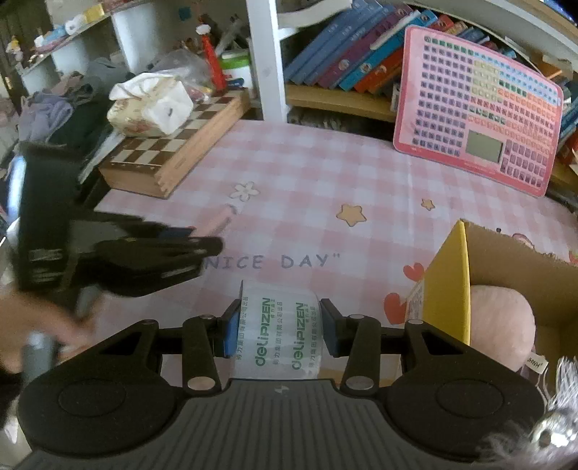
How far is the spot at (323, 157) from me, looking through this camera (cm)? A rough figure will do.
39 cm
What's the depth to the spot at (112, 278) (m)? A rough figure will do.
0.14 m
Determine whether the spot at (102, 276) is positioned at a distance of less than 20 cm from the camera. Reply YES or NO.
YES
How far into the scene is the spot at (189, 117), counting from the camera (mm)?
412 mm
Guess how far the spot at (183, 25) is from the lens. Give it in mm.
584 mm
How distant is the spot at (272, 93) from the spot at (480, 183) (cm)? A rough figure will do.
38 cm
